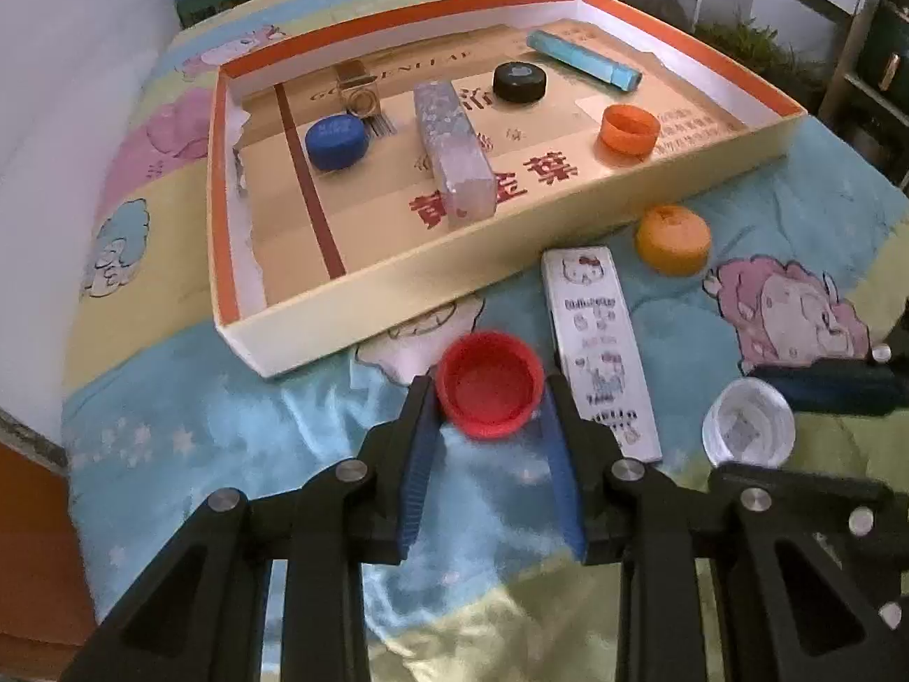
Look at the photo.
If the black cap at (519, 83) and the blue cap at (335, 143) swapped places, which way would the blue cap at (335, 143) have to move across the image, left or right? right
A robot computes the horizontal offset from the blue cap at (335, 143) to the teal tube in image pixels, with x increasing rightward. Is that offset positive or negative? positive
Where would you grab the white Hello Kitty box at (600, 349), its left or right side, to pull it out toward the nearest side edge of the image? right
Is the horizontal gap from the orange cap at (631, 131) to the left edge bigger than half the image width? yes
